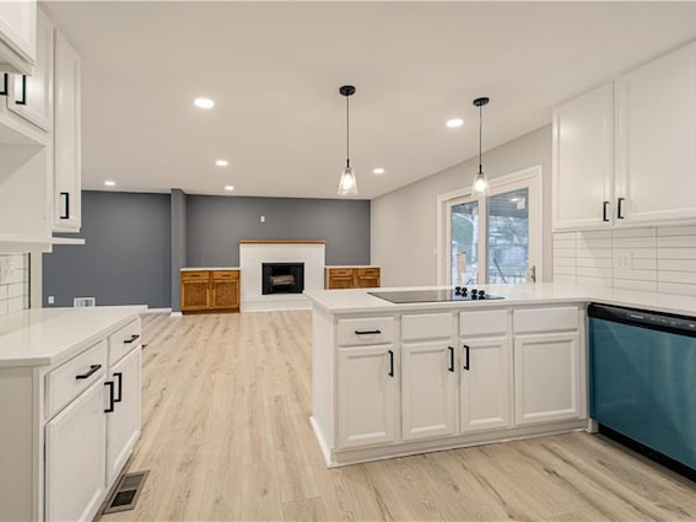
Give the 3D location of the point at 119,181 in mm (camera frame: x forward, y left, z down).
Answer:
(5944, 3808, -1327)

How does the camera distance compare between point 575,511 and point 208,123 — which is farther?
point 208,123

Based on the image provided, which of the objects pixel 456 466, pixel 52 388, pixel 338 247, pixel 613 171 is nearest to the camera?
pixel 52 388

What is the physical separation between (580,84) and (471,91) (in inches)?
28.5

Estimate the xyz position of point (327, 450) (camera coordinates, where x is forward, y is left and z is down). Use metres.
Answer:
(2.14, 0.13, 1.11)

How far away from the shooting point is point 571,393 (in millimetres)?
2448

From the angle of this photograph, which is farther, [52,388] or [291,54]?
[291,54]

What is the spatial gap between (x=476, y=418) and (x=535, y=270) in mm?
1893

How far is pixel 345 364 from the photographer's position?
203 centimetres

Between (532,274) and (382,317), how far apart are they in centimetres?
225

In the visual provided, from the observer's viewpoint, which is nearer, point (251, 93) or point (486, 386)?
point (486, 386)

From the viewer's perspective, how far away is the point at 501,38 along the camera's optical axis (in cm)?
205

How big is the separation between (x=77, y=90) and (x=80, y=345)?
5.33ft

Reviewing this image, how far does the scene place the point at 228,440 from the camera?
2327 millimetres

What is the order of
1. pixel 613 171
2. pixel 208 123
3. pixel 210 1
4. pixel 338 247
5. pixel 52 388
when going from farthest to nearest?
pixel 338 247
pixel 208 123
pixel 613 171
pixel 210 1
pixel 52 388

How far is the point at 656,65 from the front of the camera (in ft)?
7.48

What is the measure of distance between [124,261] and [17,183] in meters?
6.01

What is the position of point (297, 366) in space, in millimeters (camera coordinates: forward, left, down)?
(3869, 541, 1127)

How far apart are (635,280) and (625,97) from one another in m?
1.25

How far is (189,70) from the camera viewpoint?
2.34m

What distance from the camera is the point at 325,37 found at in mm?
1996

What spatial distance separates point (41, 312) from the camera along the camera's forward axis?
6.33 ft

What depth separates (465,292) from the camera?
2.60 m
